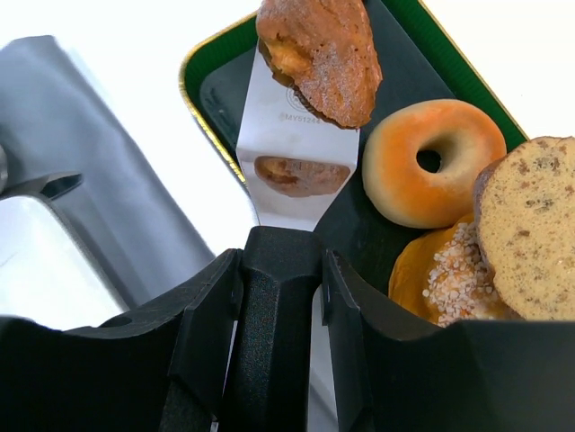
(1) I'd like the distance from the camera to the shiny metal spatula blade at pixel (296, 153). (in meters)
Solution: Somewhere near 0.17 m.
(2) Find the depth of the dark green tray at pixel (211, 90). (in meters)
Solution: 0.24 m from the camera.
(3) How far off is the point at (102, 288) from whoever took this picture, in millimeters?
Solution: 189 mm, roughly.
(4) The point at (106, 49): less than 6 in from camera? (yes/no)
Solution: No
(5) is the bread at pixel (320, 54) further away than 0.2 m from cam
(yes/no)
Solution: No
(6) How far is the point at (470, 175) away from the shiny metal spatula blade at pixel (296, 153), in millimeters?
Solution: Looks like 114 mm.
